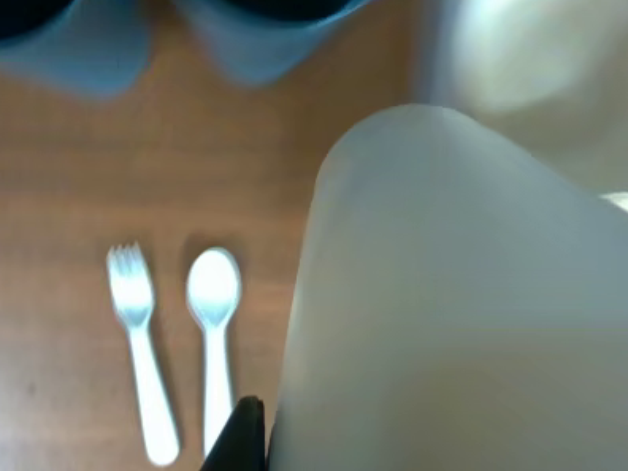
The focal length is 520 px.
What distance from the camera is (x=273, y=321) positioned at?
36.6 centimetres

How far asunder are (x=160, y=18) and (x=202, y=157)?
0.311ft

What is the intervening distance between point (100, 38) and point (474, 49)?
0.807 ft

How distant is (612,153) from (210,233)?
281mm

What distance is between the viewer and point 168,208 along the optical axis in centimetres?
34.7

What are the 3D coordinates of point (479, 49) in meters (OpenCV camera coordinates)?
(0.111, -0.125, 0.354)

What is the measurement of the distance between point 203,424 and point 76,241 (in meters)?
0.16

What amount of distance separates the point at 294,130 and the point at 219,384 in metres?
0.18

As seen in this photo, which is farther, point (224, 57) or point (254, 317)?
point (254, 317)

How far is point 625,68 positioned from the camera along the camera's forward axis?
0.37 m

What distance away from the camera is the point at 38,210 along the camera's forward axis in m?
0.33

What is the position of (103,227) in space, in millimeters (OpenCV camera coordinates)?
(-143, -5, 342)

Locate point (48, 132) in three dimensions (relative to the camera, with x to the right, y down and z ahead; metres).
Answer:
(-0.176, -0.068, 0.330)

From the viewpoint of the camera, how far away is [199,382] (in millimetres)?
363

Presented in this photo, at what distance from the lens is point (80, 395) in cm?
35.1

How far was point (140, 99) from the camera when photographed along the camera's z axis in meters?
0.34

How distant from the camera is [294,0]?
1.092 feet

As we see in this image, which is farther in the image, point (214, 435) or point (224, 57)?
point (214, 435)

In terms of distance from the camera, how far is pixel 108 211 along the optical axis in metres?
0.34

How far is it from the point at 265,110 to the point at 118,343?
0.19 m
